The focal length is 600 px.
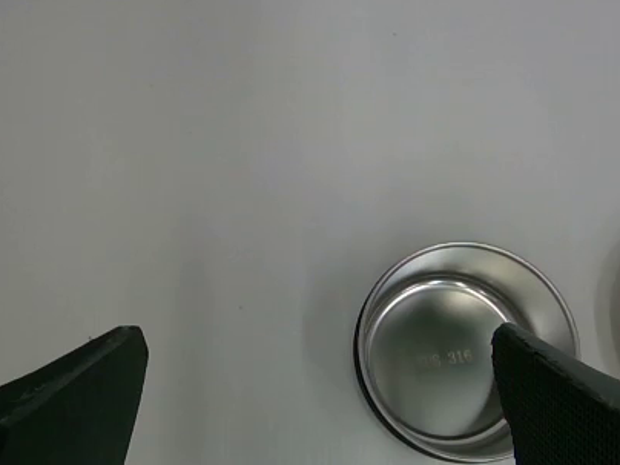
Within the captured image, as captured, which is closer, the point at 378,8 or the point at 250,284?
the point at 250,284

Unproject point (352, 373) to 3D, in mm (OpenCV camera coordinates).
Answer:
(26, 88, 370)

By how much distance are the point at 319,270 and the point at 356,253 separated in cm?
2.7

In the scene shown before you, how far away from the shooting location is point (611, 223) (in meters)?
0.403

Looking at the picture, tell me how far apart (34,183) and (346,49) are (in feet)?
0.791

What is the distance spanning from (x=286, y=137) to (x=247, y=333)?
5.53 inches

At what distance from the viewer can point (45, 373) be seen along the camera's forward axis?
11.0 cm

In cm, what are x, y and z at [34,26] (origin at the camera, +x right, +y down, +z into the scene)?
(-20.8, -15.5, 45.7)

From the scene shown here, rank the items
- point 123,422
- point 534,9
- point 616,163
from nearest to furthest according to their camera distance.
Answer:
point 123,422
point 616,163
point 534,9

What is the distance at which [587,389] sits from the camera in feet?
0.321

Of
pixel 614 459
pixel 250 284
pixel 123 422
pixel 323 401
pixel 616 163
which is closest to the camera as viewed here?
pixel 614 459

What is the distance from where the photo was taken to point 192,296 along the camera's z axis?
1.266 ft

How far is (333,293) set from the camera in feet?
1.269

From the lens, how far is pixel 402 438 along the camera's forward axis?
326mm

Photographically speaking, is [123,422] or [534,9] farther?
[534,9]

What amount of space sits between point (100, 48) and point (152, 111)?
6.9 centimetres

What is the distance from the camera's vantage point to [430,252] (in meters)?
0.359

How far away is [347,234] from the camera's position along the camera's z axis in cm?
40.0

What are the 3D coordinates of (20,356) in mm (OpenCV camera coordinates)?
(-183, 79, 373)

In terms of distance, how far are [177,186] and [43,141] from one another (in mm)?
103

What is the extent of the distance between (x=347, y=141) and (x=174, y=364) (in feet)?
0.625

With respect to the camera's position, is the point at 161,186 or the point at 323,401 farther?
the point at 161,186

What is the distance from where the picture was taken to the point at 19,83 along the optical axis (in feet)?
1.445
